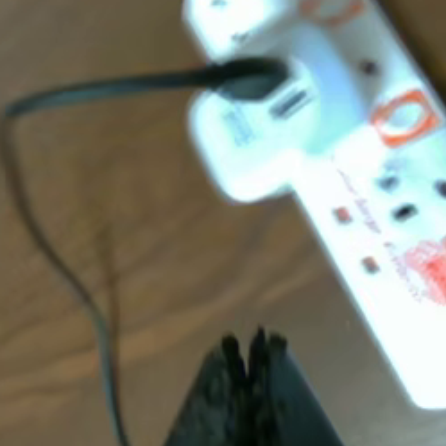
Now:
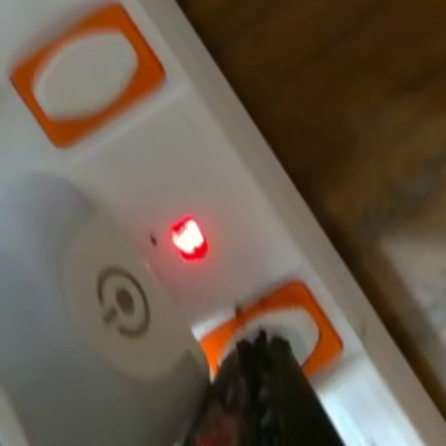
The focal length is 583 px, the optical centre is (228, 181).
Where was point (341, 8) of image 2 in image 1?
out of view
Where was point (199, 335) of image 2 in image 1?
[371, 112]
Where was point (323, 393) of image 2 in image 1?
[427, 141]
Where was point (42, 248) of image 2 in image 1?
[323, 35]
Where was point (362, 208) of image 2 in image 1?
out of view
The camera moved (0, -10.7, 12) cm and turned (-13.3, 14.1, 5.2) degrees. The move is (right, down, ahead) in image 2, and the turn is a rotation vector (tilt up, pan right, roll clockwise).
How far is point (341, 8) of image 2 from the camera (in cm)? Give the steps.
Match in image 1: out of view, so can't triangulate
Depth ~ 10.3 cm
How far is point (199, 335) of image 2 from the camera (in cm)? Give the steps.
Match in image 1: (371, 112)
Lens distortion: small
Without the rotation = (371, 112) rotated by (13.3, -14.1, -5.2) degrees = (215, -35)
Parallax in y = -35 - 335 = -370 px
Pixels from centre = -35 - 181 = -216 px
Depth = (focal length * move down - pixels from centre * move ahead) / parallax = (583 * (-10.7) - (-216) * 12) / (-370) = (-6238.1 - (-2592)) / (-370) = -3646.1 / (-370) = 9.9 cm
